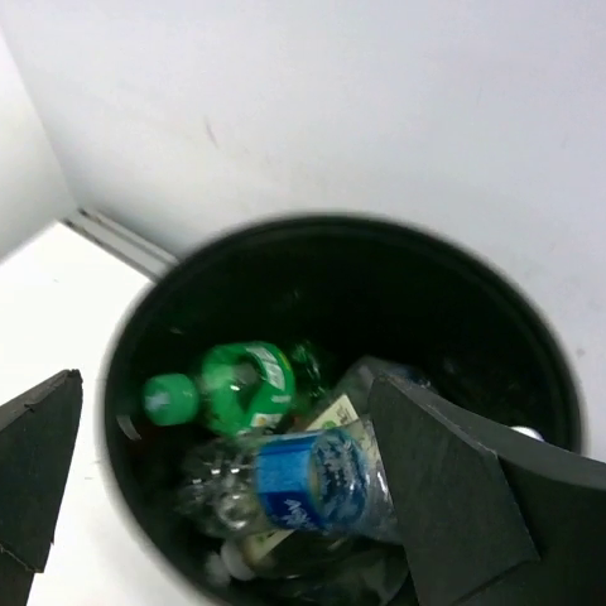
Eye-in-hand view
How far does the bin at x=381, y=289 sit to either side of the jaws (cm)? A rough figure will do.
=> Right: 10 cm.
Quick one: fingertip distance to the white cap at x=235, y=564 (cm)? A rough figure will do.
=> 21 cm.
